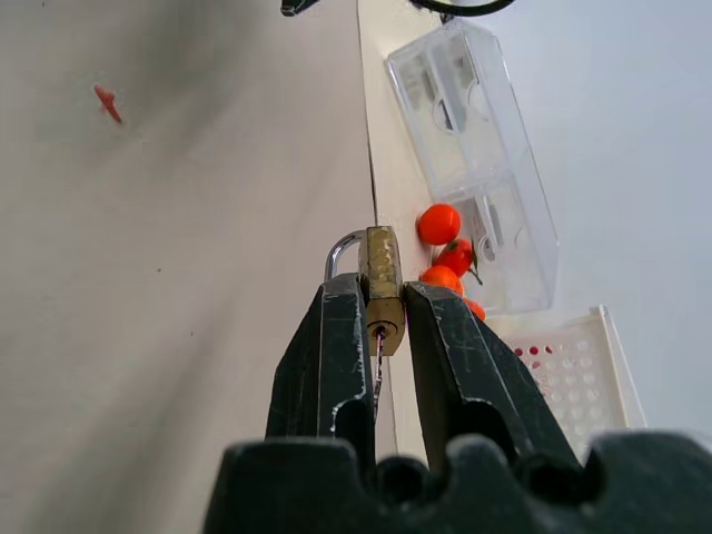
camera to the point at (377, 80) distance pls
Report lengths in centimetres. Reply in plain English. 43.6 centimetres.
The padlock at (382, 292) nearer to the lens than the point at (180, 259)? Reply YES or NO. YES
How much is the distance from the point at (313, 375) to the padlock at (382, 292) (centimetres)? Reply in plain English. Looks like 3.8 centimetres.
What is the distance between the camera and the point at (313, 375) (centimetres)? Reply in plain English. It's about 6.4 centimetres away.
